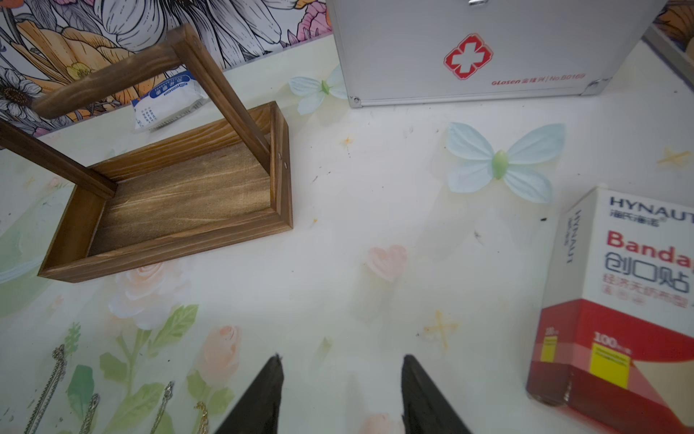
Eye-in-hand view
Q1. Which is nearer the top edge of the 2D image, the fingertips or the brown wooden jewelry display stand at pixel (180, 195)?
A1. the brown wooden jewelry display stand at pixel (180, 195)

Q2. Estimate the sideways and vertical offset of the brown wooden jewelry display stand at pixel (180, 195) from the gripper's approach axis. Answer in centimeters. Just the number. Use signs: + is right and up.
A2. (-21.6, -2.2)

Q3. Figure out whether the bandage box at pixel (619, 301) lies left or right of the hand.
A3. right

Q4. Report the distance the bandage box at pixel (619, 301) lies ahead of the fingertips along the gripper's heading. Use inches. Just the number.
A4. 1.8

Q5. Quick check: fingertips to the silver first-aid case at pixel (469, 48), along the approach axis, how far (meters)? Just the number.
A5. 0.211

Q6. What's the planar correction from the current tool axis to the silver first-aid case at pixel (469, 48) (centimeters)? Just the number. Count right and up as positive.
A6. (11.8, 12.6)

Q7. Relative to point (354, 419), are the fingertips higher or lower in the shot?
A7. higher

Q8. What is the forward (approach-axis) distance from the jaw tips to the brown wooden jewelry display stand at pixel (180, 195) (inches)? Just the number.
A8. 9.5

